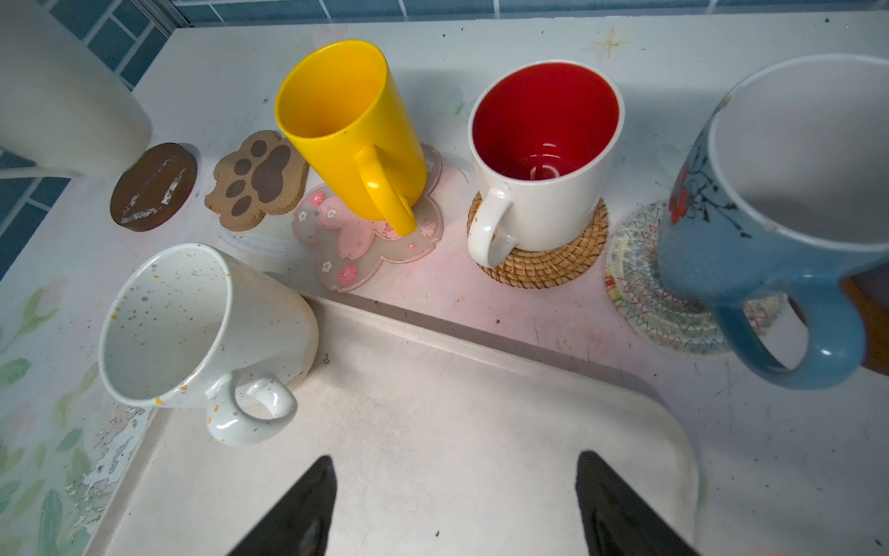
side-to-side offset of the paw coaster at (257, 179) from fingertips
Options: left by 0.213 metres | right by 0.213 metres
left by 0.213 metres

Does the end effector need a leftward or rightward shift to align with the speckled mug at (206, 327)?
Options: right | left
left

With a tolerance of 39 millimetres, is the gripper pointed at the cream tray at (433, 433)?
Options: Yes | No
No

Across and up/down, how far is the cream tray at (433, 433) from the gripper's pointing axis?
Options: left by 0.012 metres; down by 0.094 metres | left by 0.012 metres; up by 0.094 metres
left by 0.012 metres; down by 0.094 metres

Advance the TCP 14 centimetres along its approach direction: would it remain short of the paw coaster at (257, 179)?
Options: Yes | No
Yes

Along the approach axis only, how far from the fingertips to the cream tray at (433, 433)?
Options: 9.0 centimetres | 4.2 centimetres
9.0 centimetres

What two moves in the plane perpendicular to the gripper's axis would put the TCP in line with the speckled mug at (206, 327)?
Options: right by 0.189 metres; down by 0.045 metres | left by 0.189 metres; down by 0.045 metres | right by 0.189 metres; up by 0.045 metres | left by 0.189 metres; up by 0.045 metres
left by 0.189 metres; down by 0.045 metres

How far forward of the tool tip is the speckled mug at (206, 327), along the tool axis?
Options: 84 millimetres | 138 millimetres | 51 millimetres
138 millimetres

